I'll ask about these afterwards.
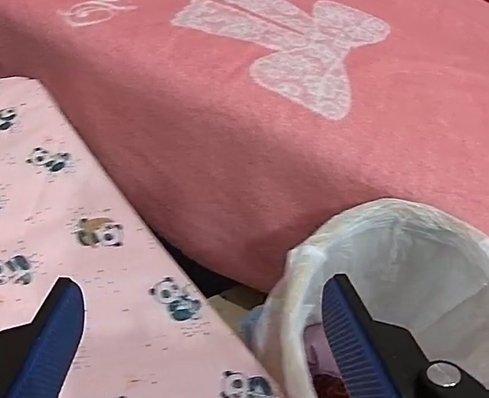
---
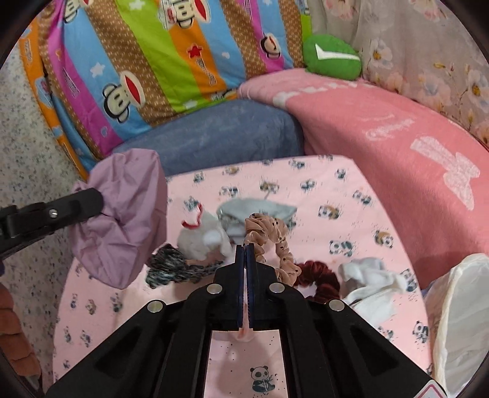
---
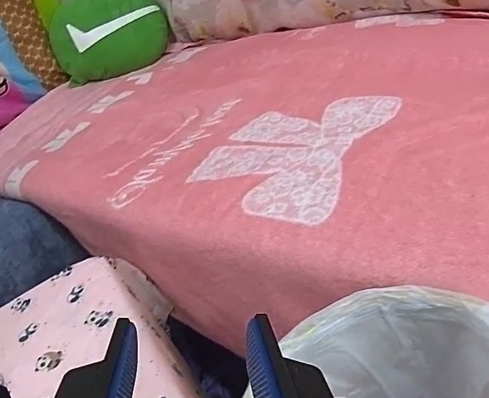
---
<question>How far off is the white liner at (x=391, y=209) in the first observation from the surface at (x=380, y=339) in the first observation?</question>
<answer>30.4 centimeters</answer>
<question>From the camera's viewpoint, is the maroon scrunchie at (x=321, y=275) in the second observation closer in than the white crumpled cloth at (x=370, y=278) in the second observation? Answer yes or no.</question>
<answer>no</answer>
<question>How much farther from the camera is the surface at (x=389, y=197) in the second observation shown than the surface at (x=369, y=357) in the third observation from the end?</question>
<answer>24.2 centimeters</answer>
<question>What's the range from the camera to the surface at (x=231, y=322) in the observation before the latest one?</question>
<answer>6.6 centimeters</answer>
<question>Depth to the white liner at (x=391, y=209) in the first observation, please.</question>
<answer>38.4 centimeters</answer>
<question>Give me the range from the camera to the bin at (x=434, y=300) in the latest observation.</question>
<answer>31.7 centimeters</answer>
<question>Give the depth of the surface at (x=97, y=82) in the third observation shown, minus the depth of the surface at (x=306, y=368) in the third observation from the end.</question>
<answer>90.7 centimeters</answer>
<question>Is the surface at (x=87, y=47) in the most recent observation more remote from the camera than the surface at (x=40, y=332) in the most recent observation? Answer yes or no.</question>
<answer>yes</answer>
